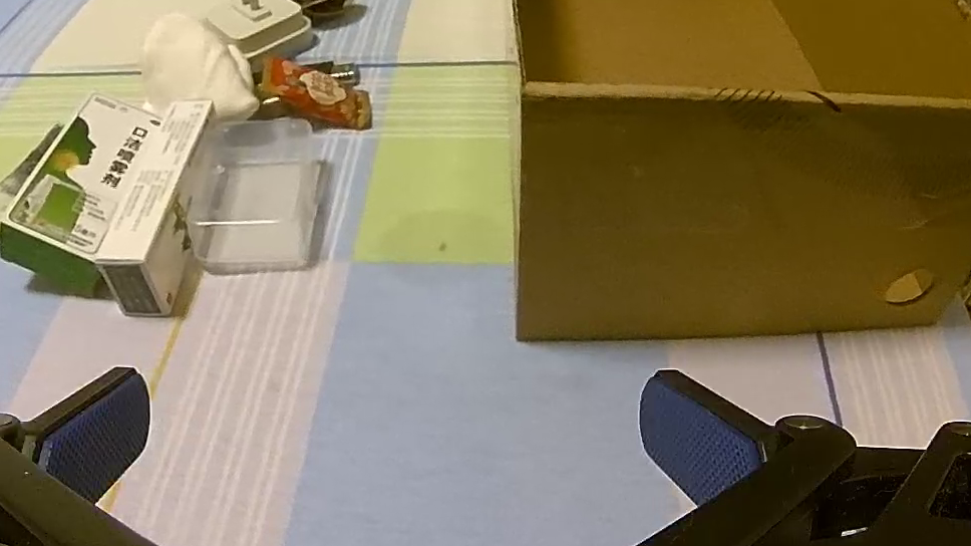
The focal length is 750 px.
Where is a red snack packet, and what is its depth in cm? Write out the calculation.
Pixel: (299, 87)
Opposite edges: (263, 72), (370, 120)
Apparent size = √((370 - 263)² + (120 - 72)²) = 117 px
True size ≈ 6.9 cm
Depth = focal length × true size / apparent size = 750 × 6.9 / 117 = 44.2 cm
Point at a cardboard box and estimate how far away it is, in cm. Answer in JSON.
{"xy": [795, 138], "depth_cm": 22.7}
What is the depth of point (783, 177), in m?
0.238
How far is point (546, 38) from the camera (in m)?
0.483
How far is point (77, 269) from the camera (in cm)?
33.9
